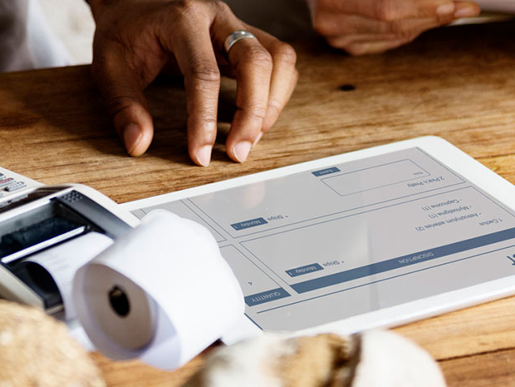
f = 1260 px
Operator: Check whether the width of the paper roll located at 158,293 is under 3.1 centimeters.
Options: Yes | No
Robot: No
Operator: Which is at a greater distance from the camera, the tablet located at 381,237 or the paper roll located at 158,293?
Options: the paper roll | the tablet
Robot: the tablet
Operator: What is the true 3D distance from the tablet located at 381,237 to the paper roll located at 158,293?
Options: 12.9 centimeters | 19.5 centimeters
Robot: 19.5 centimeters
